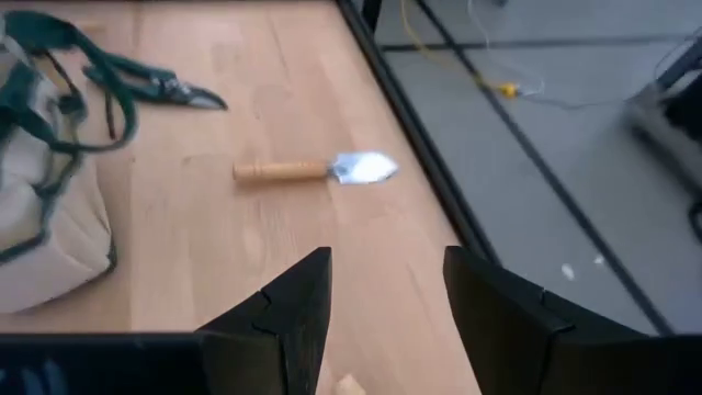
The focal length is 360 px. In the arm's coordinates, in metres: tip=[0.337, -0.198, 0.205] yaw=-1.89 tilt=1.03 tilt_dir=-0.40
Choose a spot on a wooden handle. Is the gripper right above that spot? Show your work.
Wooden handle: at (303, 170)
Going straight down, the gripper lands at: (327, 393)
Gap right in the image ≈ -0.038 m
Gap up in the image ≈ 0.200 m
Image right, in the arm's axes = (cos(yaw), sin(yaw)) = (cos(-1.89), sin(-1.89)) = (-0.314, -0.949)
Image up, in the arm's axes = (-sin(yaw), cos(yaw)) = (0.949, -0.314)
Move = gap right * image right + gap up * image up = -0.038 * (-0.314, -0.949) + 0.200 * (0.949, -0.314) = (0.202, -0.027) m
Target = tip + move = (0.337, -0.198) + (0.202, -0.027) = (0.539, -0.225) m
Length of the move = sqrt(0.202^2 + (-0.027)^2) = 0.204 m
Lined up (within 0.02 m)? 0.204 >= 0.02, so no
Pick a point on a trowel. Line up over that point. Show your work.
Trowel: at (359, 168)
Going straight down, the gripper lands at: (327, 393)
Gap right in the image ≈ 0.022 m
Gap up in the image ≈ 0.218 m
Image right, in the arm's axes = (cos(yaw), sin(yaw)) = (cos(-1.89), sin(-1.89)) = (-0.314, -0.949)
Image up, in the arm's axes = (-sin(yaw), cos(yaw)) = (0.949, -0.314)
Move = gap right * image right + gap up * image up = 0.022 * (-0.314, -0.949) + 0.218 * (0.949, -0.314) = (0.200, -0.089) m
Target = tip + move = (0.337, -0.198) + (0.200, -0.089) = (0.537, -0.287) m
Length of the move = sqrt(0.200^2 + (-0.089)^2) = 0.219 m
Lined up already (within 0.02 m)? 0.219 >= 0.02, so no
